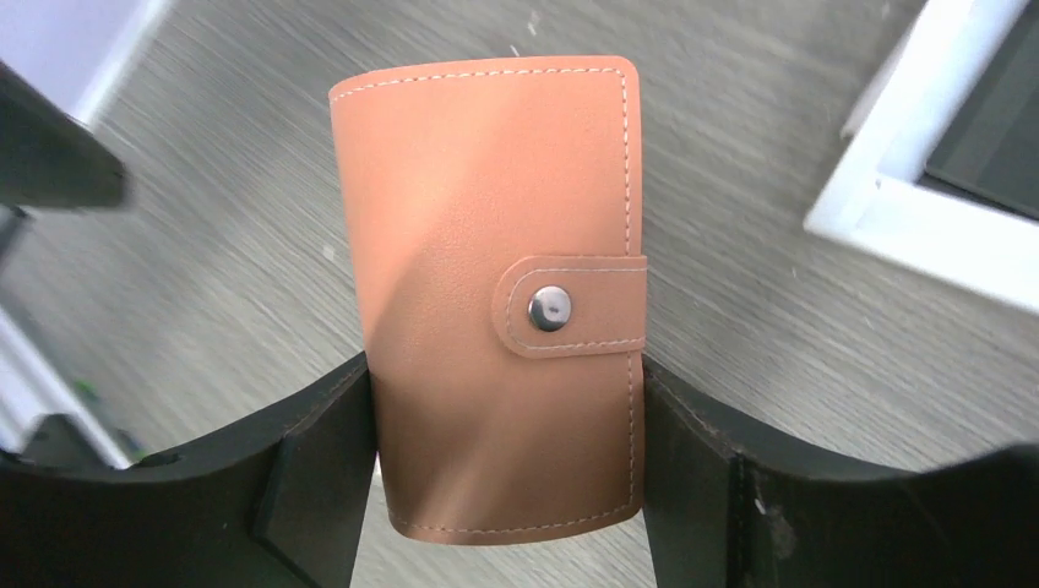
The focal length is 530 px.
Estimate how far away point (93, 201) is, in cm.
14.2
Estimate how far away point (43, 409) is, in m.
0.342
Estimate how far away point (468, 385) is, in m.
0.112
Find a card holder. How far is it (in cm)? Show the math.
Pixel: (488, 147)
Endpoints: (481, 60), (519, 542)
Size in the image = √((519 − 481)² + (542 − 60)²) = 483 px
Real size ≈ 10.1 cm
Distance from the camera = focal length × real size ÷ size in the image = 530 × 10.1 ÷ 483 = 11.1 cm
